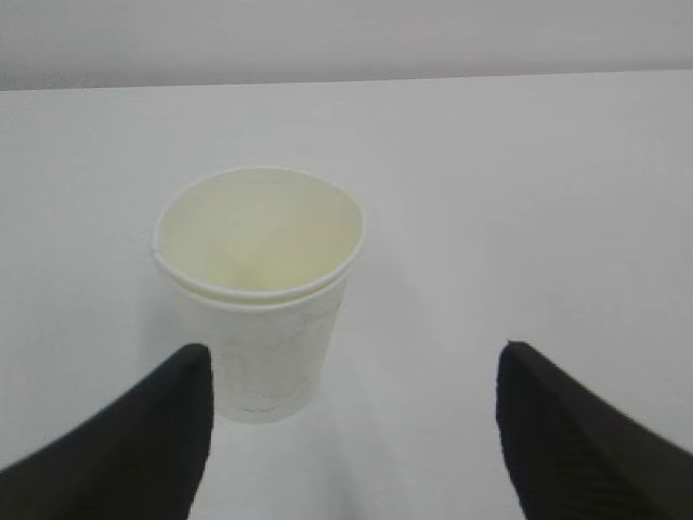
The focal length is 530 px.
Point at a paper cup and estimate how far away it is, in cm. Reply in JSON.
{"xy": [258, 244], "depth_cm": 22.8}
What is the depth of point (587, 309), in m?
0.289
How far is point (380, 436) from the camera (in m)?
0.219
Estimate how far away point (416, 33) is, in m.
0.502
